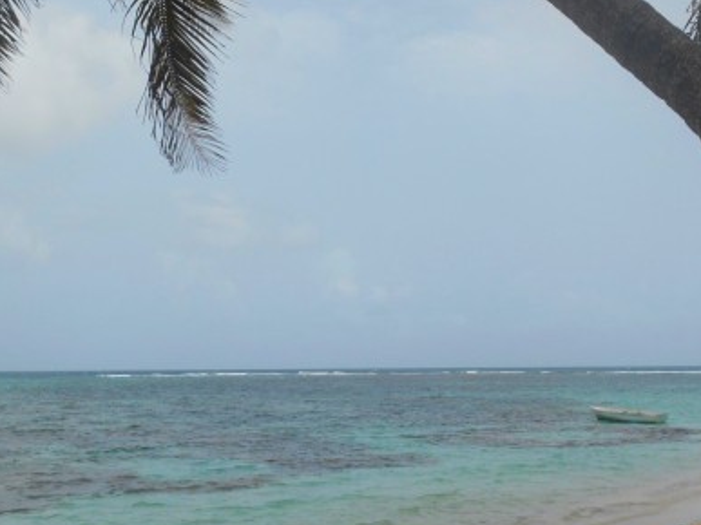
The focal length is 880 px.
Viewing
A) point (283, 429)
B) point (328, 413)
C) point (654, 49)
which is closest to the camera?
point (654, 49)

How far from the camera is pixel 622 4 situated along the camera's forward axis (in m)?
3.48

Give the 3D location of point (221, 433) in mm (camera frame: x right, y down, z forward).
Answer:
(-4131, 5535, 28141)

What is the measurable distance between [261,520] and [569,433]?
17.3m

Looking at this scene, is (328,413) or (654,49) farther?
(328,413)

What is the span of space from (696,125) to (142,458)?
1934cm

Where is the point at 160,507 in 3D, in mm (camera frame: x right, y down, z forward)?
(-2953, 3826, 13553)

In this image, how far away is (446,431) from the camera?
2838 centimetres

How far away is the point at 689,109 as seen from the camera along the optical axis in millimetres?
3152

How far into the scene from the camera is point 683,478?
16599mm

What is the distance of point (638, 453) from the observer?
21.0 metres

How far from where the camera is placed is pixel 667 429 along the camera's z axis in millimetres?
29117

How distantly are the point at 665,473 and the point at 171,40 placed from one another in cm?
1420

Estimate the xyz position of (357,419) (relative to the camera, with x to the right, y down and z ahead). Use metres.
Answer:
(0.30, 6.40, 35.35)

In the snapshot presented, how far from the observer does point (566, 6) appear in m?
3.72

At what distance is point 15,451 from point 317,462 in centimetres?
799

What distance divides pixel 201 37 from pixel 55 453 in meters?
17.0

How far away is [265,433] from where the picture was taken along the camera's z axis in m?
27.9

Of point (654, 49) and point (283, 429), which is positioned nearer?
point (654, 49)

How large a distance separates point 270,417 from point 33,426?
9413 millimetres

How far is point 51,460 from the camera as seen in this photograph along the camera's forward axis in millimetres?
20145

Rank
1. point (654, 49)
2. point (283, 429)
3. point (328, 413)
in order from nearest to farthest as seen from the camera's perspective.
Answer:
point (654, 49) → point (283, 429) → point (328, 413)
